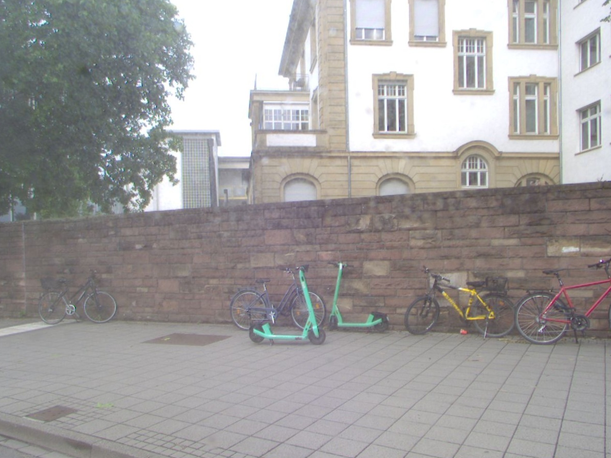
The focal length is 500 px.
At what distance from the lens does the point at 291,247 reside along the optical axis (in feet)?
30.7

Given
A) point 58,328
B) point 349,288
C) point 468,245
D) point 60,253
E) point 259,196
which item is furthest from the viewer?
point 259,196

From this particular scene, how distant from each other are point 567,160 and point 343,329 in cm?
2114

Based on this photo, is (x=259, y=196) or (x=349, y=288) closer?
(x=349, y=288)

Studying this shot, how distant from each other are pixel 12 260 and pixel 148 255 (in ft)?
13.6

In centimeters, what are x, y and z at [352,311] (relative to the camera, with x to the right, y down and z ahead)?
(83, 142, 888)

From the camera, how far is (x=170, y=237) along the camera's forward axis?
10357 mm

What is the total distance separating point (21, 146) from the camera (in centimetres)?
1978

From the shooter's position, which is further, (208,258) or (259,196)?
(259,196)

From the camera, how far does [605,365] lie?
235 inches

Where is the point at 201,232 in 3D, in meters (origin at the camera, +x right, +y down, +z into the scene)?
(-2.08, 0.07, 10.05)

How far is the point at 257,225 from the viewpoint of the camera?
9635 mm

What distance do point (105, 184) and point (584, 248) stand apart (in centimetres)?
1621

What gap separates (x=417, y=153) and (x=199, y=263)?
17066 mm

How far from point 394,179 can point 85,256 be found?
17.1m

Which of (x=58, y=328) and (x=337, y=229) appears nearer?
(x=337, y=229)

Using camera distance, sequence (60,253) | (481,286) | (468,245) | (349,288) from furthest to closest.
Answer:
1. (60,253)
2. (349,288)
3. (468,245)
4. (481,286)

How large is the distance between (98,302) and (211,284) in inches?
103

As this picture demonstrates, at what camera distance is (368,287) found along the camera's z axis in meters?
8.77

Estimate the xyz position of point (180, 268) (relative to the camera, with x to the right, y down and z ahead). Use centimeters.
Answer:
(-257, 79, 1025)

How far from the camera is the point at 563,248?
777 centimetres

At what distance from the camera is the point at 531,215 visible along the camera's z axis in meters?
7.92

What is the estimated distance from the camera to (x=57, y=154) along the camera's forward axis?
23.4 meters
